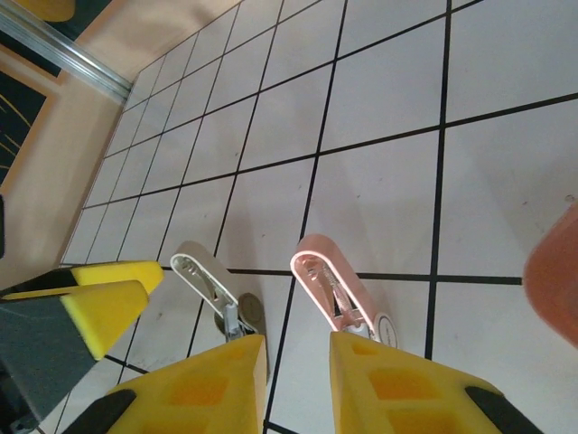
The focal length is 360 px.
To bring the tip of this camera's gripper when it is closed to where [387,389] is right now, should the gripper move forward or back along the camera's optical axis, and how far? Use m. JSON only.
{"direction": "back", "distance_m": 0.023}

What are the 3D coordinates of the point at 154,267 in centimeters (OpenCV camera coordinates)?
(-10.0, 3.4, 26.5)

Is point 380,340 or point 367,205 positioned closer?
point 380,340

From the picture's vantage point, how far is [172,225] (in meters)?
0.403

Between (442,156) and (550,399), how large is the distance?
0.449 ft

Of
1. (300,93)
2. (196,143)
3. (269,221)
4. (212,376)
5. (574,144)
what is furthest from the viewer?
(196,143)

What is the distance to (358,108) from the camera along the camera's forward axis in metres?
0.285

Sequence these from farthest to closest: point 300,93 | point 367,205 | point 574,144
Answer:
point 300,93 > point 367,205 > point 574,144

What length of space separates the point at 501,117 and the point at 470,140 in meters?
0.020

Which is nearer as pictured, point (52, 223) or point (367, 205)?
point (367, 205)

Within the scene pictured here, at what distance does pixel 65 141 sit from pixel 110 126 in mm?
98

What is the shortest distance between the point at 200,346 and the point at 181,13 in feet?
1.695

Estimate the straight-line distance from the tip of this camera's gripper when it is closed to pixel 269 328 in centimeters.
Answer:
17.1

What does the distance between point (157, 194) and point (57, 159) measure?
13.77 inches

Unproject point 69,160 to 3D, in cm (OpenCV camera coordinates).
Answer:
(-42.0, -11.6, 68.0)

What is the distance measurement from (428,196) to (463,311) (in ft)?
0.234

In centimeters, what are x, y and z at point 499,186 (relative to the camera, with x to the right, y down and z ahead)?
(11.5, -1.9, 19.3)

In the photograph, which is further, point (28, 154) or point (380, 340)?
point (28, 154)

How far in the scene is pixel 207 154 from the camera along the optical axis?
1.352 feet

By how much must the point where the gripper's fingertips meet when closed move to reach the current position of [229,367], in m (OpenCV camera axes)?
(-0.014, -0.005, -0.021)

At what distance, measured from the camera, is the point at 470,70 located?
0.232m

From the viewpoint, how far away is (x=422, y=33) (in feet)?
0.888

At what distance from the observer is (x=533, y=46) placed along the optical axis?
8.31 inches

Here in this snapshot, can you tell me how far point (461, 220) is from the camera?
0.656 feet

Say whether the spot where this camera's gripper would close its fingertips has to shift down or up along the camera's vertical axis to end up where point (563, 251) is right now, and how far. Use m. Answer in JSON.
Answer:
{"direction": "up", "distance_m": 0.022}

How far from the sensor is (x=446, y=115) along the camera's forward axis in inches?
9.09

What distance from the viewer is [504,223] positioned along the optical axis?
0.607 ft
